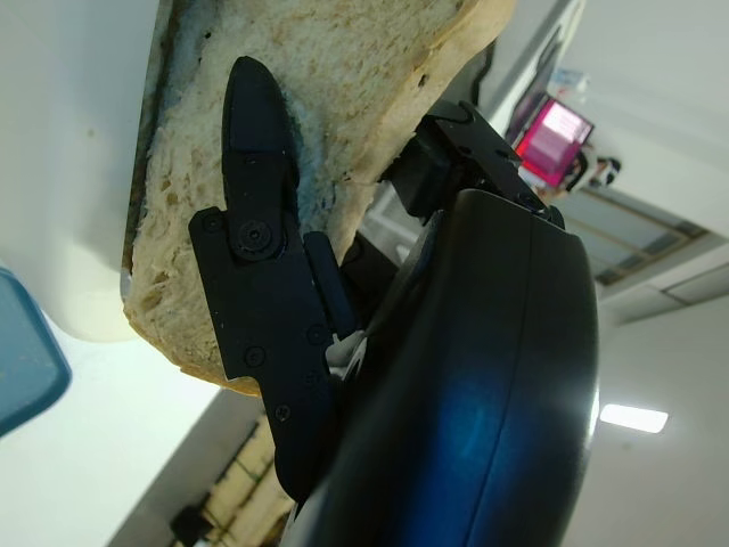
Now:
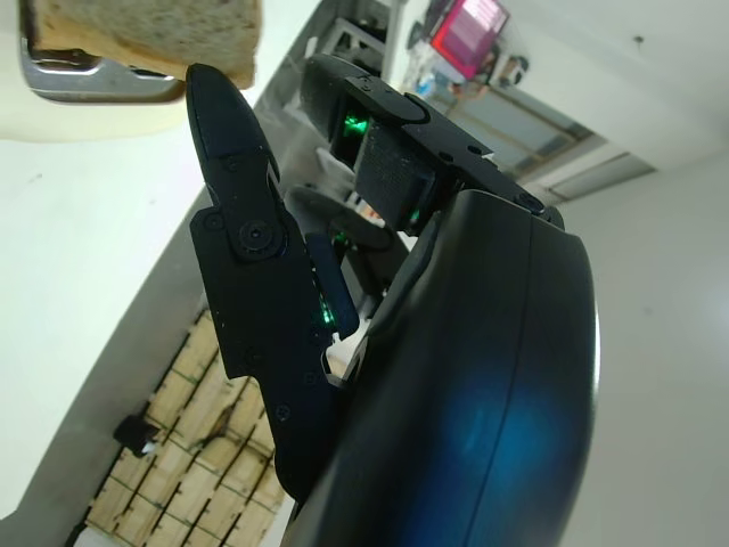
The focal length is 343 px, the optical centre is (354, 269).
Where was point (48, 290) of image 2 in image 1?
[136, 397]
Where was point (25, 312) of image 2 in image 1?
[113, 418]
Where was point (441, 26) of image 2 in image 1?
[521, 142]
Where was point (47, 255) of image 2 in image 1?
[141, 367]
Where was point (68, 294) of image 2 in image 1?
[153, 400]
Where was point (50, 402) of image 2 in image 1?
[118, 503]
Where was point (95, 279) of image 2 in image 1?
[178, 386]
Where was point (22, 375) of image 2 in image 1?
[98, 476]
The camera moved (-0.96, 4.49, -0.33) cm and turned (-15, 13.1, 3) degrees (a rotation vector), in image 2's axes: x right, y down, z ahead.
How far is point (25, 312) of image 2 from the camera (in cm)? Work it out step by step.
Match in image 1: (113, 418)
Lens distortion: small
Corrected for the turn = (113, 418) rotated by (15, -13.1, -3) degrees = (10, 355)
Shift in y = 355 - 312 = 43 px
Pixels from centre = 355 - 269 = 86 px
Depth = (focal length * move down - pixels from centre * move ahead) / shift = (343 * 4.49 - 86 * (-0.33)) / 43 = (1540.07 - (-28.38)) / 43 = 1568.45 / 43 = 36.5 cm
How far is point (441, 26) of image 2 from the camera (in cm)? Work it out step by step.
Match in image 1: (521, 142)
Lens distortion: small
Corrected for the turn = (521, 142) rotated by (15, -13.1, -3) degrees = (439, 35)
Shift in y = 35 - 26 = 9 px, too small to triangulate
Estimated depth ≈ 153.3 cm
